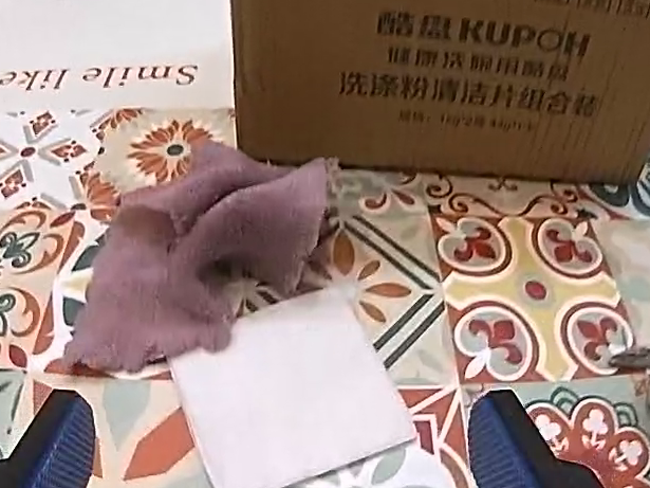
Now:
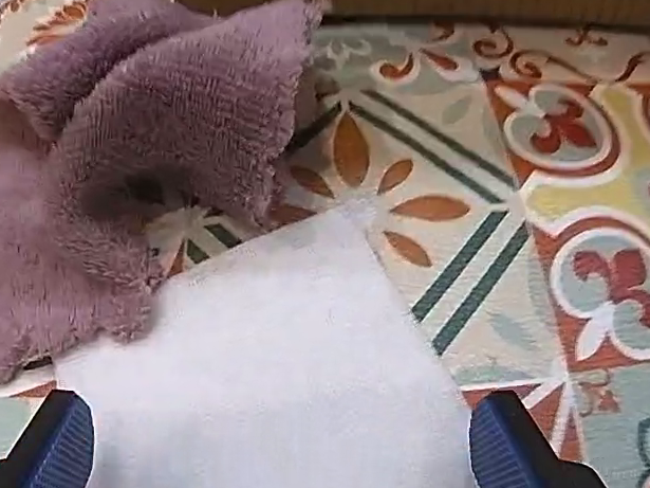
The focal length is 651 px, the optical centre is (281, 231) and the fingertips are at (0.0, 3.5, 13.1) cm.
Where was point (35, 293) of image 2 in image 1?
[156, 321]
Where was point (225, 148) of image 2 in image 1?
[278, 249]
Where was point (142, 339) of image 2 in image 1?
[222, 350]
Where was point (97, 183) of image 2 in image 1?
[204, 262]
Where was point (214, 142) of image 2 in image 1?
[273, 246]
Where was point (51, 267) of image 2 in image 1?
[165, 307]
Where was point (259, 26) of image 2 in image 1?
[301, 182]
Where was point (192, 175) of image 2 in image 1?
[256, 262]
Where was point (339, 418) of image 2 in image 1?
[331, 398]
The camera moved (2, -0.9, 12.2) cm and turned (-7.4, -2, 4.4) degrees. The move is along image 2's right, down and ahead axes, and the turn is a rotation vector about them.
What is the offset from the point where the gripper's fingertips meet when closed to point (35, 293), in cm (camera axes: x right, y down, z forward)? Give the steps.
In image 1: (156, 321)
Lens distortion: too large to triangulate
Depth ≈ 15.3 cm
Right of the camera ≈ -6.1 cm
Down from the camera ≈ 1.5 cm
From the fingertips = (right, down, depth) − fingertips = (-6.1, 1.5, 15.3) − (0.0, 3.5, 13.1) = (-6.1, -2.0, 2.2) cm
Is that point where the fingertips would close? no
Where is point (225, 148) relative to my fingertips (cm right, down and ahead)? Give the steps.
In image 1: (278, 249)
Lens distortion: small
Without the rotation = (278, 249) rotated by (7.4, 2, -4.4) degrees = (299, 164)
Disparity in x = 299 − 225 = 74 px
Pixels from centre = 299 − 281 = 18 px
Depth = (focal length × move right − pixels from centre × move ahead) / disparity = (651 × 2 − 18 × 12.2) / 74 = (1302 − 219.6) / 74 = 1082.4 / 74 = 14.6 cm
Right of the camera = (x − centre x) × depth / focal length = (225 − 281) × 14.6 / 651 = -1.3 cm
Down from the camera = (y − centre y) × depth / focal length = (148 − 231) × 14.6 / 651 = -1.9 cm
From the fingertips = (right, down, depth) − fingertips = (-1.3, -1.9, 14.6) − (0.0, 3.5, 13.1) = (-1.3, -5.4, 1.5) cm
Is that point where the fingertips would close? no
